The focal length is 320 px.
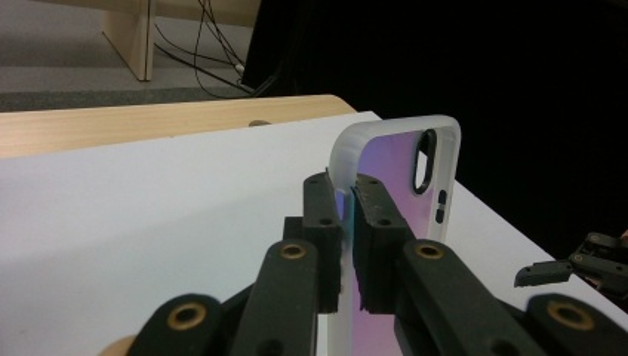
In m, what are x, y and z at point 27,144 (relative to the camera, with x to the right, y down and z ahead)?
(-0.284, -0.032, 0.316)

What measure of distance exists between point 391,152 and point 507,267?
374mm

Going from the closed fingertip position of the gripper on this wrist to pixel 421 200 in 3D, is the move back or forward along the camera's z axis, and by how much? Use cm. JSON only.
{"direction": "forward", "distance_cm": 8.0}

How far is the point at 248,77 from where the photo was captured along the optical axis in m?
1.487

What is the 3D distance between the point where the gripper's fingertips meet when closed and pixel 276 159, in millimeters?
308

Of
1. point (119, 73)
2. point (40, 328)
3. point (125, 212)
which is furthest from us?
point (119, 73)

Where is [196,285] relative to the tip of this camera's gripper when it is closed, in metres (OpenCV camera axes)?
(-0.103, 0.079, 0.143)

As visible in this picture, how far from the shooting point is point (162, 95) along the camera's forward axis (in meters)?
1.498

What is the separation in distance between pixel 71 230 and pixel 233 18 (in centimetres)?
157.8

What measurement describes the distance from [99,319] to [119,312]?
11mm

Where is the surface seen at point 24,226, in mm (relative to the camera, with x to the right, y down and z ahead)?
(-216, 37, 238)

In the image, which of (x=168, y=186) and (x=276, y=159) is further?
(x=276, y=159)

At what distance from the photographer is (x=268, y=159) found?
0.408 meters

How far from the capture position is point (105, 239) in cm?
25.5

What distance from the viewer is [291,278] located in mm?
64

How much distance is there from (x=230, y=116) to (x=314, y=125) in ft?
0.432

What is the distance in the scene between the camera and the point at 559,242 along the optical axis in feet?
2.823

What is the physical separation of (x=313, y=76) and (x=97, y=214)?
1.250 metres

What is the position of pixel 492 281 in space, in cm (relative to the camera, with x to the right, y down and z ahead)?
(22.7, 13.1, 40.4)

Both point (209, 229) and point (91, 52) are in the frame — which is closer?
point (209, 229)

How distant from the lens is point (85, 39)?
1595 millimetres

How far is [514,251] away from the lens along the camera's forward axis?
18.64 inches

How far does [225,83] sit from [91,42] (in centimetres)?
67.3

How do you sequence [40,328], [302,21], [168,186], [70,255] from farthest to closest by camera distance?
[302,21]
[168,186]
[70,255]
[40,328]

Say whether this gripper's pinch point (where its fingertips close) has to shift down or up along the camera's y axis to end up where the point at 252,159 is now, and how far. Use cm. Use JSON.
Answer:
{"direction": "up", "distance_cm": 2.9}

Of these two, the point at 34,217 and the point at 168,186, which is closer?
the point at 34,217

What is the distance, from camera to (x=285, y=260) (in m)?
0.070
